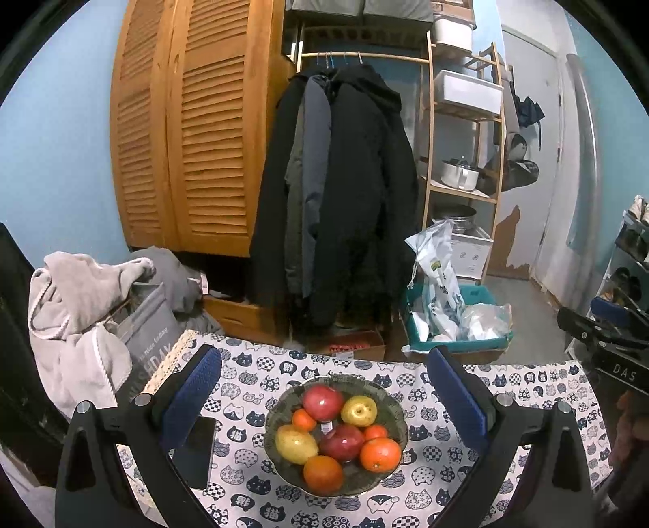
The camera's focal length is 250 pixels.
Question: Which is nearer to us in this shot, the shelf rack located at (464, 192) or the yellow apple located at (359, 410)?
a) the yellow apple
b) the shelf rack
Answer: a

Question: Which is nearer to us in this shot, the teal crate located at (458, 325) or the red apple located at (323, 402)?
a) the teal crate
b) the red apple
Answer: b

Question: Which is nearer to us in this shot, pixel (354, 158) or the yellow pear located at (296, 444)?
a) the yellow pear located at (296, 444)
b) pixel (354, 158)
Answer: a

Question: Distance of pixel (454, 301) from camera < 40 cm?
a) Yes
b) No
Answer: b

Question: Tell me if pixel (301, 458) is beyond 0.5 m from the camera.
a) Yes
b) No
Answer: b

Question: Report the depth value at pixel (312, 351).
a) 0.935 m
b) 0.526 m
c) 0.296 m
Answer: a

